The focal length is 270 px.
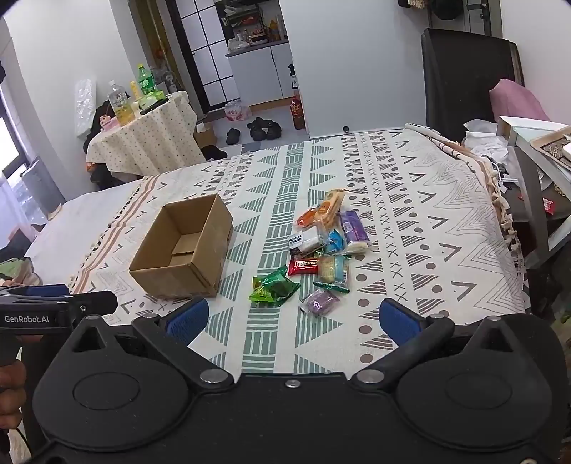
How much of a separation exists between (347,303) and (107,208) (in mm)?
977

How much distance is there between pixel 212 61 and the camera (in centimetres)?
270.3

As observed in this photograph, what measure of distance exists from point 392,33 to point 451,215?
4.575 feet

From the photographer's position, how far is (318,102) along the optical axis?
5.186ft

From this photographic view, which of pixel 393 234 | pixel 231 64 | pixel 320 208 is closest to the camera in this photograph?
pixel 393 234

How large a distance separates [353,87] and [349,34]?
0.360 metres

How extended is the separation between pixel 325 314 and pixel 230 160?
67.3 centimetres

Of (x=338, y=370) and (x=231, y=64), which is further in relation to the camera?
(x=231, y=64)

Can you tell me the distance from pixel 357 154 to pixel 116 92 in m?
1.006

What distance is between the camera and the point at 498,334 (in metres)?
0.064

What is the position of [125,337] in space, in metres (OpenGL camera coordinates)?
(-0.056, -0.034, -0.071)

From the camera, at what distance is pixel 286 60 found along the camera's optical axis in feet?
7.538

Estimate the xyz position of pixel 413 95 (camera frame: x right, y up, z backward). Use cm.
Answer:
(78.4, 91.1, -143.7)

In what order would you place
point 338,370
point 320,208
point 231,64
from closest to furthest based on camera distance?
point 338,370
point 320,208
point 231,64

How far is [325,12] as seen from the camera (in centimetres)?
113.4

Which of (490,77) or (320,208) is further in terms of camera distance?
(490,77)

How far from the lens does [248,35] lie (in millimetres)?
2303

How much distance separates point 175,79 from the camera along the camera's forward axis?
268.6 centimetres

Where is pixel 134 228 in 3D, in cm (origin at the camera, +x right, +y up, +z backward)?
(-49.0, 1.9, -71.6)

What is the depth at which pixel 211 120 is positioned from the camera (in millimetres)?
2855

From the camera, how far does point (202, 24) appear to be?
2.337m

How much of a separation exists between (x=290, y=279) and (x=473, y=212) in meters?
0.370

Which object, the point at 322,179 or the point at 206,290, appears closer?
the point at 206,290
